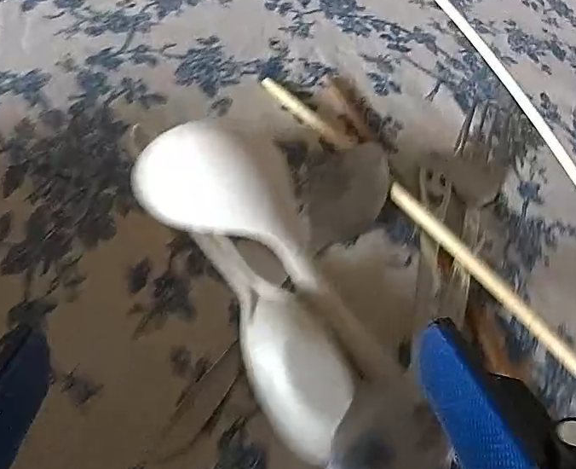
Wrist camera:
Query: Work out how far the spot at (376,115) is from the camera's viewpoint.
Options: 255mm | 492mm
Result: 255mm
Query: please estimate depth for the spot at (180,64)
Options: 252mm | 354mm
Result: 252mm
Query: Looking at this photo, is the spot at (424,38) or the spot at (464,428) farther from where the picture was taken?
Options: the spot at (464,428) | the spot at (424,38)
Result: the spot at (424,38)
Query: Compute the depth of the spot at (139,199) in camera coordinates.
Options: 574mm | 341mm | 202mm | 120mm
Result: 202mm
Query: Answer this for the image: the spot at (479,318) closer to the camera than the spot at (519,118)?
Options: No | Yes
Result: Yes
Query: Estimate the true distance between the spot at (180,64) and the spot at (464,428).
Options: 148mm | 99mm | 220mm
Result: 220mm
